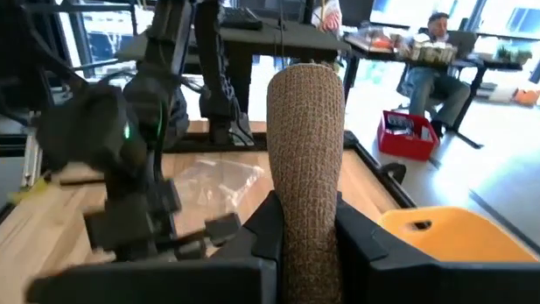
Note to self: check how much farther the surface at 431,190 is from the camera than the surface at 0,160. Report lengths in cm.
The front-to-back separation from the surface at 0,160 back to the surface at 431,190 is 141.6 centimeters.
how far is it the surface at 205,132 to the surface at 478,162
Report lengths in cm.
The Euclidean distance from the surface at 205,132 to the surface at 478,162 measures 263.6 centimeters.
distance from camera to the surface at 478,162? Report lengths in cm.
In camera coordinates, the surface at 478,162 has a depth of 244.2 centimeters.
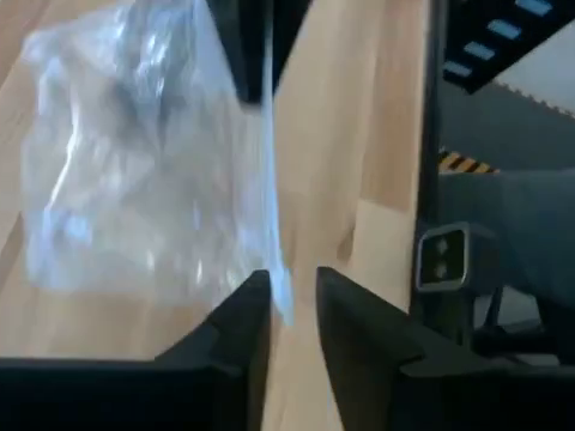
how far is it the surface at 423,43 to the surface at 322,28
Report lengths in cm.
The Euclidean distance from the surface at 423,43 to the surface at 322,28 measures 11.3 centimeters.
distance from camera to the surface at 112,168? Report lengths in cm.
In camera coordinates, the surface at 112,168 has a depth of 24.9 centimeters.
